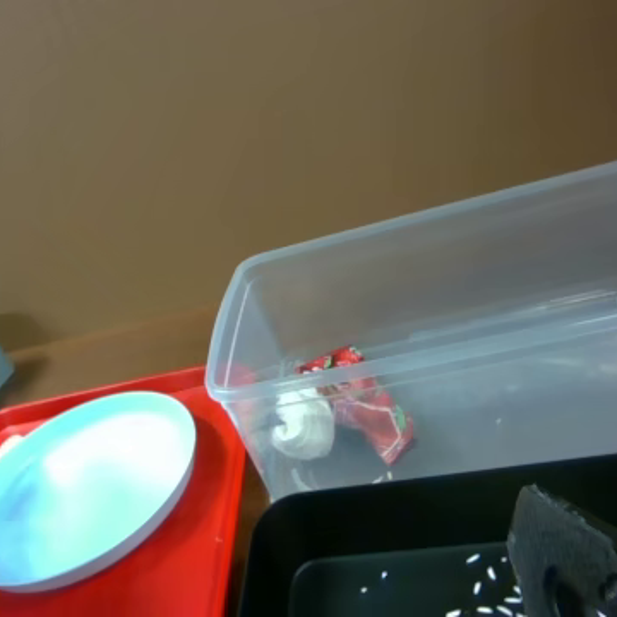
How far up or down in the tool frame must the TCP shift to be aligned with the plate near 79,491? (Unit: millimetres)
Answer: down 225 millimetres
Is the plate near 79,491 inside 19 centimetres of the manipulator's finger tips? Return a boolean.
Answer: false
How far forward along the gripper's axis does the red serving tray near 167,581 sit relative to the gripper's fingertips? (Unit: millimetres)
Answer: 150 millimetres
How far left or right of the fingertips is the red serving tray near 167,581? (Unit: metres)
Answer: left 0.044 metres
